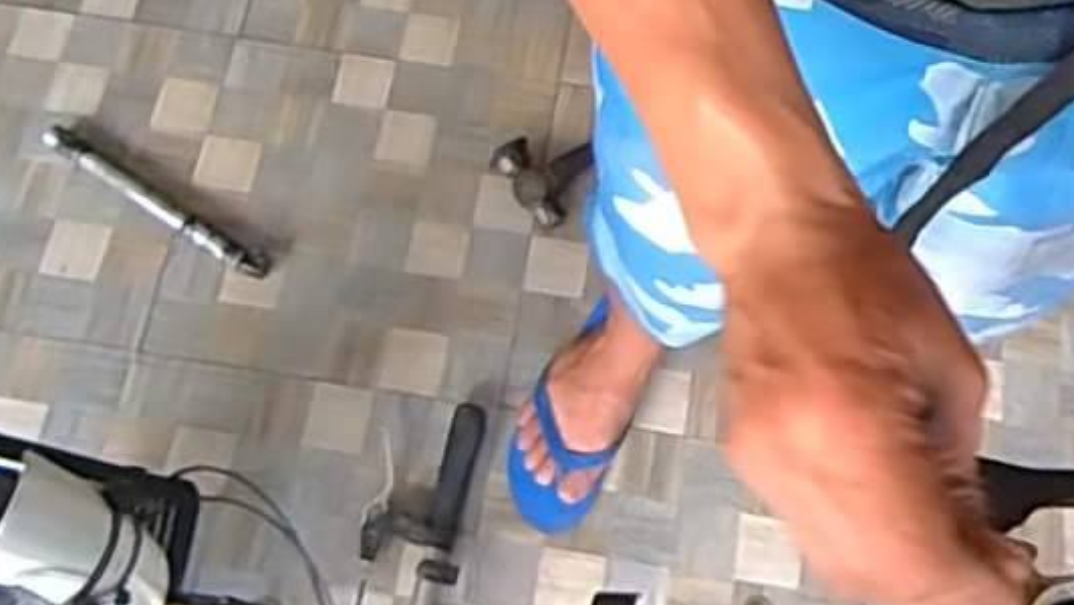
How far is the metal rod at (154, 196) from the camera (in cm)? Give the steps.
Edge pixels: (45, 130), (268, 274)
Actual size ≈ 29.8 cm
Apparent size = √((268 - 45)² + (274 - 130)²) = 265 px
Focal length ≈ 1170 px
Depth = focal length · actual size / apparent size = 1170 · 29.8 / 265 = 131.6 cm
